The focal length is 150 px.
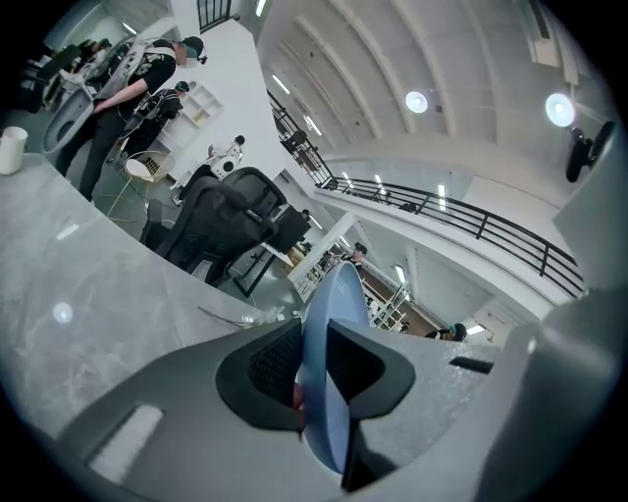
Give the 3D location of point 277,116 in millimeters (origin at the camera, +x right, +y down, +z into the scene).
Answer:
(-1144, -4285, 3835)

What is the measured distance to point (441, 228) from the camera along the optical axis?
1.970 meters

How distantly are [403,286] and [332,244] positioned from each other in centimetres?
194.5

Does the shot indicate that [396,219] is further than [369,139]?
No

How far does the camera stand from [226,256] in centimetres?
76.7

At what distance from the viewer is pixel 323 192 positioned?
4.859m

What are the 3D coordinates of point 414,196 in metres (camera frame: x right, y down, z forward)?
(2.461, -1.205, 3.036)

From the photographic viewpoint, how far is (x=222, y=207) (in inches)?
21.88

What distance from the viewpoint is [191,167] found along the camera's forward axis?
87.69 inches

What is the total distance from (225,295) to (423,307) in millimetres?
7389

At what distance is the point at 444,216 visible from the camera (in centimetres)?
240.1

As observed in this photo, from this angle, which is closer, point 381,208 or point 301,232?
point 301,232

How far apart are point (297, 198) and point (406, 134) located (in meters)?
4.817

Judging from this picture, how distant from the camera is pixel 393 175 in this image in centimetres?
543.7

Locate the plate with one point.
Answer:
[335,294]

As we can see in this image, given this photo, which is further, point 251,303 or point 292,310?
point 292,310

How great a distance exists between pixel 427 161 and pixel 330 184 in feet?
11.444

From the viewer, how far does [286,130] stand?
13.561 feet
